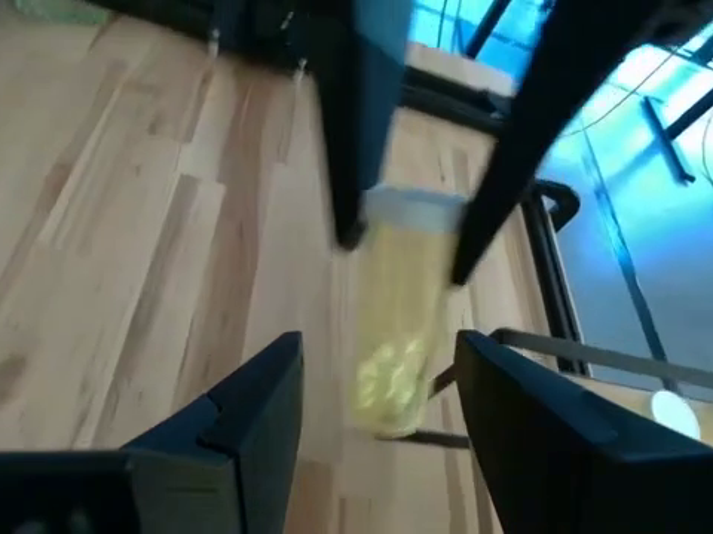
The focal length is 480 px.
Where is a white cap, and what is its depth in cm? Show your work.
Location: (670, 413)
Edges: (649, 399), (699, 424)
Span in the image = sqrt((699 - 649)^2 + (424 - 399)^2) = 56 px
Real span: about 2.7 cm
Depth = focal length * real span / span in the image = 480 * 2.7 / 56 = 23.1 cm
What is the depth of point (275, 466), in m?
0.077
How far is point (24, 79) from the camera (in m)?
0.459
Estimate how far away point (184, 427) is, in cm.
6.3
